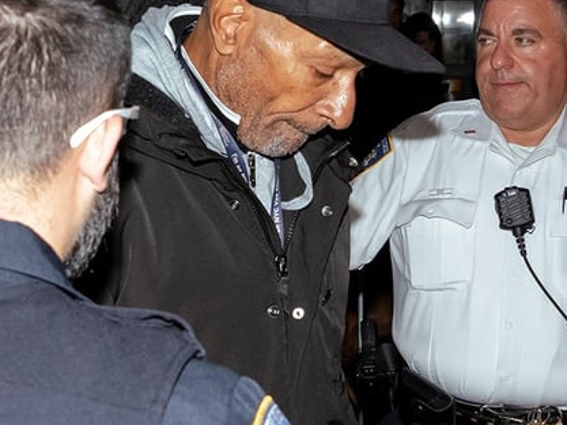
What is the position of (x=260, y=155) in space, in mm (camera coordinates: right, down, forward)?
(-44, -108, 2028)

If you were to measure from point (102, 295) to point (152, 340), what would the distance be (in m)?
0.80

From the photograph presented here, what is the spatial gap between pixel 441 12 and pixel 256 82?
15.0 metres

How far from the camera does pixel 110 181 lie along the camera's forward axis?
116 cm

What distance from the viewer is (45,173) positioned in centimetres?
105

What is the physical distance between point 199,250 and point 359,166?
69cm

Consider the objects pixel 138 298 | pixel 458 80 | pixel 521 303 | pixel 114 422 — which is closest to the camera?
pixel 114 422

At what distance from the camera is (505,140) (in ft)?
8.93

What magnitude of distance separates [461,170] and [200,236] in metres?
1.02

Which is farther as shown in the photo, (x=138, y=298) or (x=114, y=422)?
(x=138, y=298)

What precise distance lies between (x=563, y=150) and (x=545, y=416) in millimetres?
649

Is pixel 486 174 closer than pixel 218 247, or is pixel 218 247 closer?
pixel 218 247

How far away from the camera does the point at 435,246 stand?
2.61 meters

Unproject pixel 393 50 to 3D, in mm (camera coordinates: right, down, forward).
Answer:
(177, -260, 1728)

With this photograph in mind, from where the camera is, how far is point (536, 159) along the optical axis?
2.66m

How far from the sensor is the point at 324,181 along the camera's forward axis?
2061mm

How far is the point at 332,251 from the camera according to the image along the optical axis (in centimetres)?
208

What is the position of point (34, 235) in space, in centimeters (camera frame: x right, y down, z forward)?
(-24, 2, 102)

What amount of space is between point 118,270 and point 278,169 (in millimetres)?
401

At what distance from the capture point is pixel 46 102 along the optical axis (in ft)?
3.37

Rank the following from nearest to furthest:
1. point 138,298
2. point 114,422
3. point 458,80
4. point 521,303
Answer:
1. point 114,422
2. point 138,298
3. point 521,303
4. point 458,80

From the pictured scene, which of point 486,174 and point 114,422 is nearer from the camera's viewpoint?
point 114,422

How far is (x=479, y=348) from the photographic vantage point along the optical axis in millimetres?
2548
